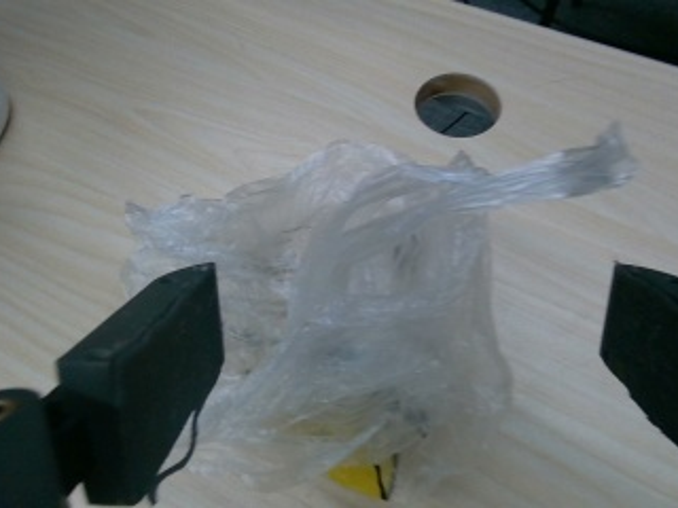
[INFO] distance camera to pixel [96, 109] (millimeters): 283
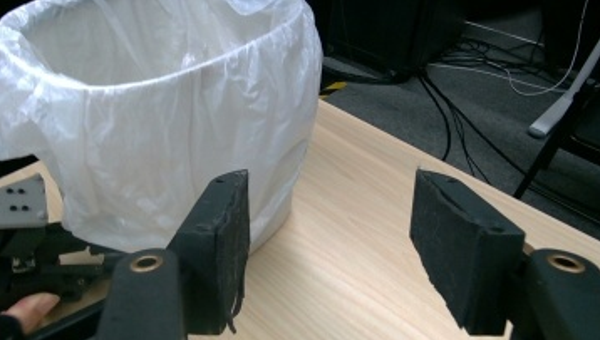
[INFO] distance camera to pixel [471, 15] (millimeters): 2107
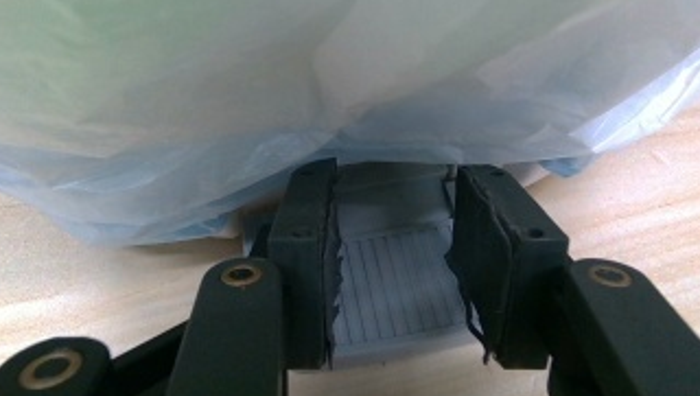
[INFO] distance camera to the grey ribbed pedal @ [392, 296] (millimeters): 99
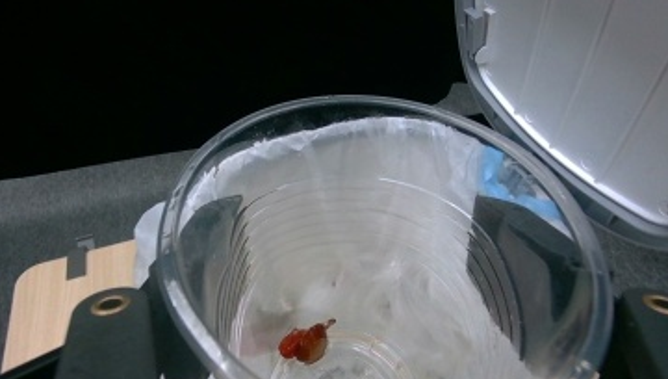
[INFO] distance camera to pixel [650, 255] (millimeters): 1311
